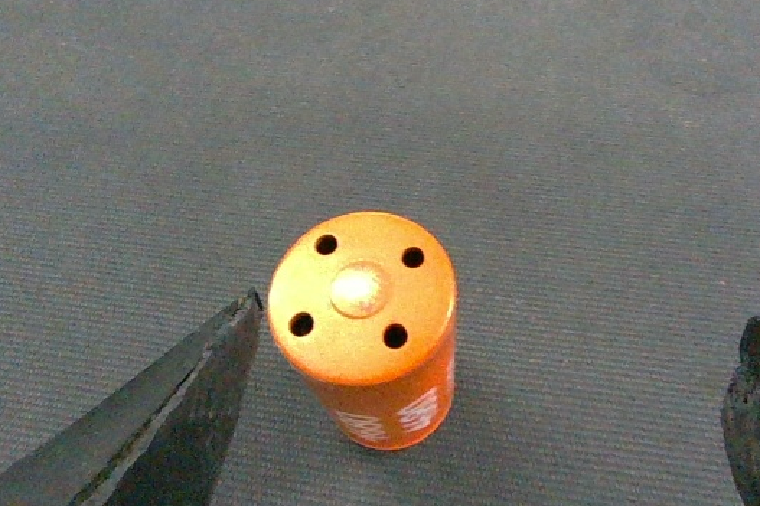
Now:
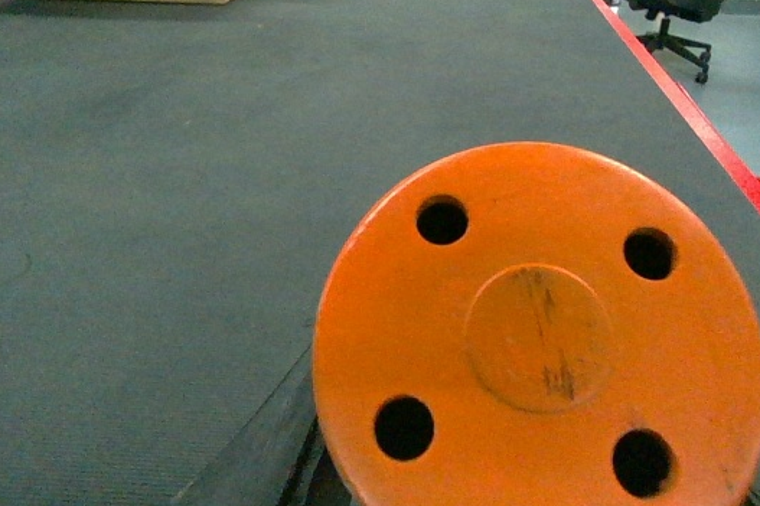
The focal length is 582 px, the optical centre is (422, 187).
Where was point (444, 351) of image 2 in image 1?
moved
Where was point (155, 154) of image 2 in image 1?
out of view
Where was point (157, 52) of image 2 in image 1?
out of view
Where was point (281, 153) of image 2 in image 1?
out of view
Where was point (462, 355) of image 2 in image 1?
moved
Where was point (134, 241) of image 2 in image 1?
[87, 147]
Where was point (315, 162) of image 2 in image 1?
out of view
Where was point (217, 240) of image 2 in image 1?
[230, 151]
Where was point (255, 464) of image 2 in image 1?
on the gripper
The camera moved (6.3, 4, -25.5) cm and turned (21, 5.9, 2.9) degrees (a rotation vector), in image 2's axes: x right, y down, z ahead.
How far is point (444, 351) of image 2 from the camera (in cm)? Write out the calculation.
Same point in image 1: it moved, so can't triangulate
Depth ≈ 7.1 cm
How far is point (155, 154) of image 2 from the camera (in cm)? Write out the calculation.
Same point in image 1: out of view, so can't triangulate
Depth ≈ 64.0 cm
